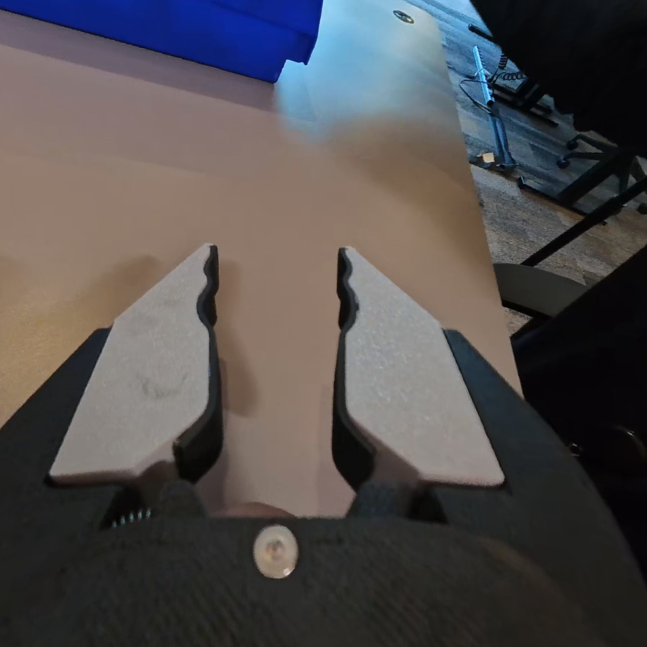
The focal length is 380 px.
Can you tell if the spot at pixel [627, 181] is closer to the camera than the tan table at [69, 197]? no
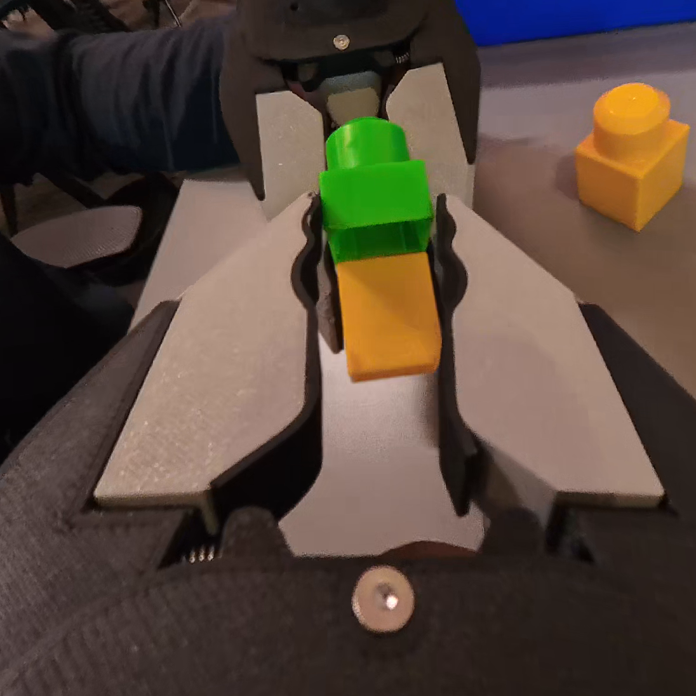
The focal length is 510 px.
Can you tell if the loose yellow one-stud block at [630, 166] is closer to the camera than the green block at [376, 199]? no
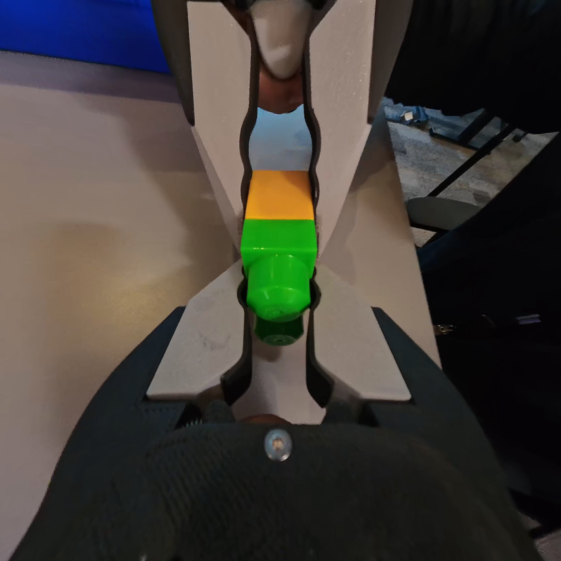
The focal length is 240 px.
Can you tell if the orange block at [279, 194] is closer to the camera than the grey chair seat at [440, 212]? yes
